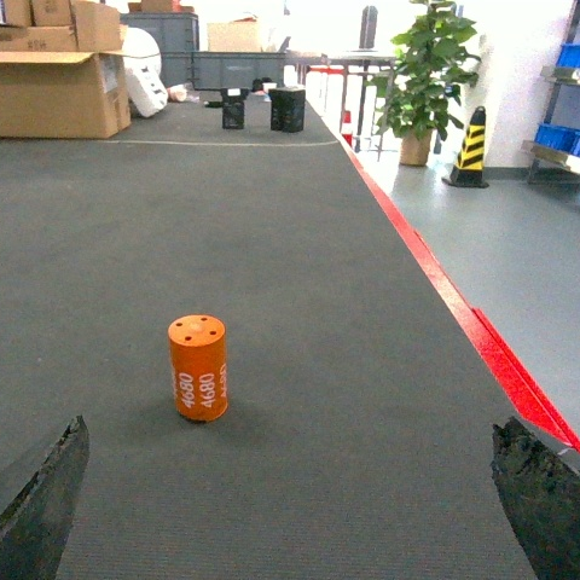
how far left-right is the red strip at <529, 399> relative to the hand
A) right 24.2 cm B) left 24.2 cm
-> A
how far left-right is the orange cap at <197, 335> relative to the hand
A) right 4.6 cm B) left 4.6 cm
-> B
Is the gripper going to be short of the red strip at <529, 399> even after moving 18 cm in the direction it points?
A) No B) Yes
-> B
Teleop check — nudging the hand 40 cm forward, would it still be short of the orange cap at <197, 335>?
A) Yes B) No
-> B
